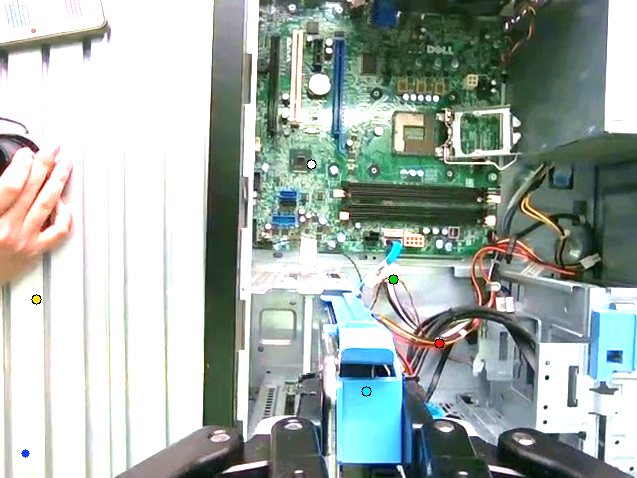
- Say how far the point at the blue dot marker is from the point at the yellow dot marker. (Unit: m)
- 0.154 m
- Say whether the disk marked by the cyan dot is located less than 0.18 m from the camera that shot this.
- yes
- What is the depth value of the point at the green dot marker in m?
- 0.423 m
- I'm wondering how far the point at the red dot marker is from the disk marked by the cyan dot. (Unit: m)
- 0.258 m
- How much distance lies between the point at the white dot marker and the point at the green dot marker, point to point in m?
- 0.137 m
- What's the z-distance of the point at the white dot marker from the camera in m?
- 0.424 m
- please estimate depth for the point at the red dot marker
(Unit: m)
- 0.375 m
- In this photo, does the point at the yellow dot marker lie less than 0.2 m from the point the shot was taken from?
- no
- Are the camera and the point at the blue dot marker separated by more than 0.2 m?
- yes
